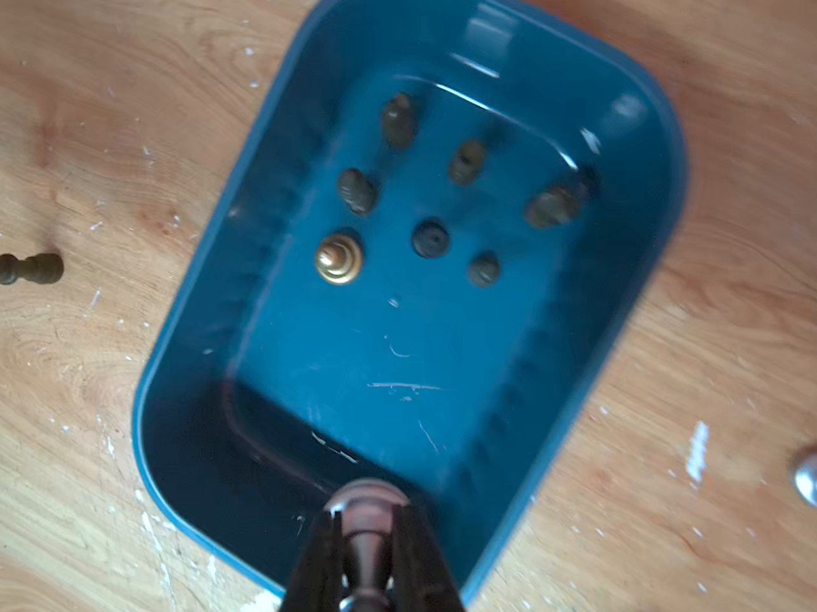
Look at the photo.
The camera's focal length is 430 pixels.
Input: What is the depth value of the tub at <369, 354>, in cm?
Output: 24.1cm
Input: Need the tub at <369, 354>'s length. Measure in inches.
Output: 9.7in
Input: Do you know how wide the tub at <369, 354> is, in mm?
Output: 170mm
